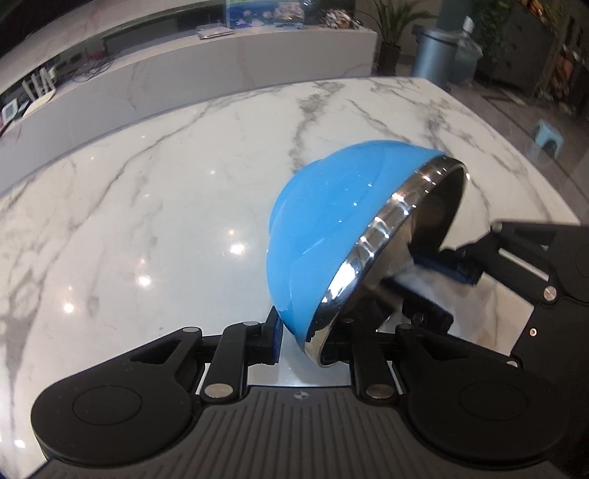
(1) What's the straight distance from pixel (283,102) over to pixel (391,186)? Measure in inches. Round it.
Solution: Close to 13 inches.
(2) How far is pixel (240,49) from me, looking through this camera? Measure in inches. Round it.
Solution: Somewhere near 40 inches.
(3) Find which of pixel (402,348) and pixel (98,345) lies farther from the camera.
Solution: Pixel (98,345) is deeper.
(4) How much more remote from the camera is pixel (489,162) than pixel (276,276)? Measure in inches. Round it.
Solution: The gap is 8 inches.
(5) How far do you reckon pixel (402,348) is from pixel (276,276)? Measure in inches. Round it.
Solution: ~2 inches
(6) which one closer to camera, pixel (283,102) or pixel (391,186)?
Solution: Pixel (391,186) is closer to the camera.
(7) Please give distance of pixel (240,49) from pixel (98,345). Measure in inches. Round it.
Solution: roughly 52 inches
